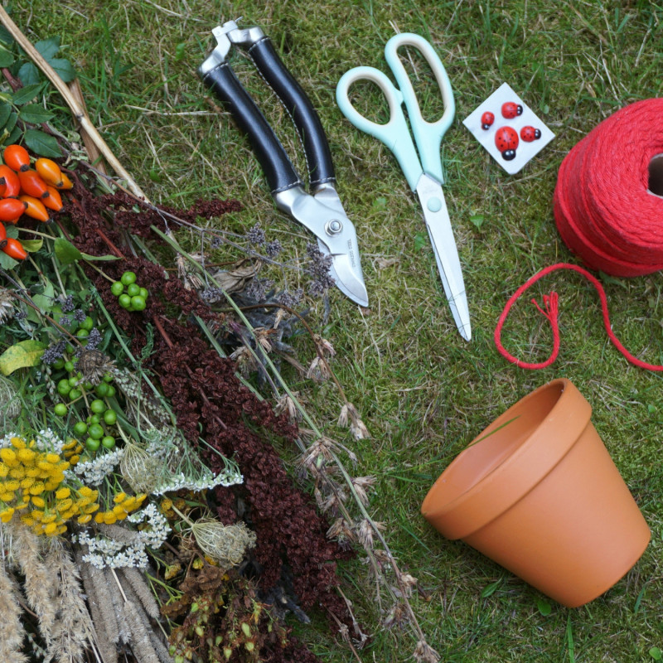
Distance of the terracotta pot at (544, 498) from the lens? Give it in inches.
22.6
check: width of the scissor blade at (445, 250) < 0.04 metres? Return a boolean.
True
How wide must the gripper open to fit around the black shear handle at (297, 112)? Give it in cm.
1.5
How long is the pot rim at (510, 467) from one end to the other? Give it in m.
0.113
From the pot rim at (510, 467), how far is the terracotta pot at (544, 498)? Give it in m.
0.031
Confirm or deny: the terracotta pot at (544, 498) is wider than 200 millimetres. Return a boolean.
False
